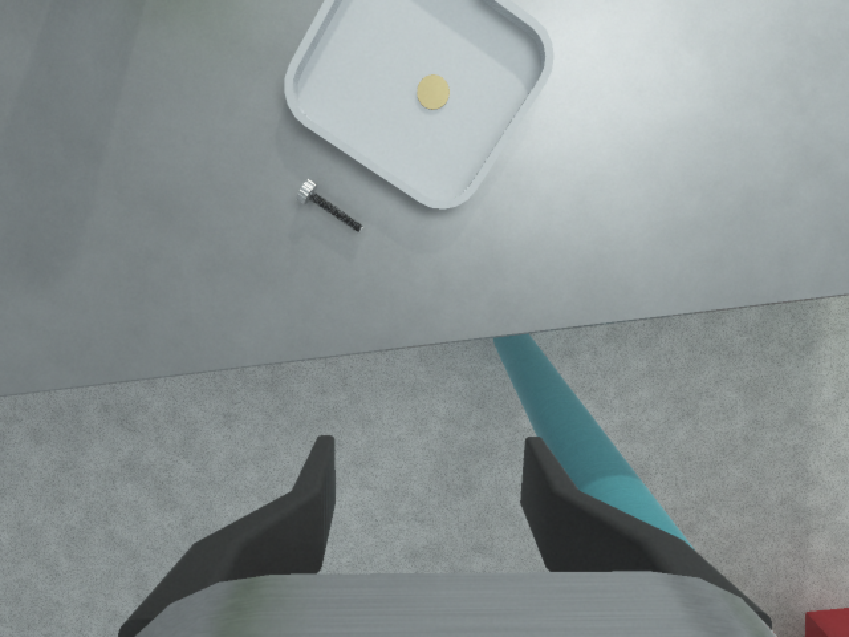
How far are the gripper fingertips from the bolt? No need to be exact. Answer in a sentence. The bolt sits 30 cm from the gripper's fingertips.
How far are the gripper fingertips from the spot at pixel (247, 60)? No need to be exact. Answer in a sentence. The spot at pixel (247, 60) sits 37 cm from the gripper's fingertips.
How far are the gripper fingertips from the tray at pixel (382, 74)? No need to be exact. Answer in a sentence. The tray sits 34 cm from the gripper's fingertips.
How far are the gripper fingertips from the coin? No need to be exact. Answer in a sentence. The coin sits 33 cm from the gripper's fingertips.
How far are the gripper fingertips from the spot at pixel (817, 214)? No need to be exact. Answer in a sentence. The spot at pixel (817, 214) sits 43 cm from the gripper's fingertips.
